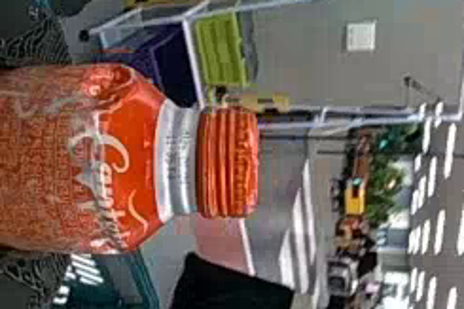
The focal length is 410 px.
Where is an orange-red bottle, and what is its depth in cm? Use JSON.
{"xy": [44, 158], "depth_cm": 12.5}
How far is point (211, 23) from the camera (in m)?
1.773
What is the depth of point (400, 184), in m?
6.720
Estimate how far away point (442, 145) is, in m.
6.935
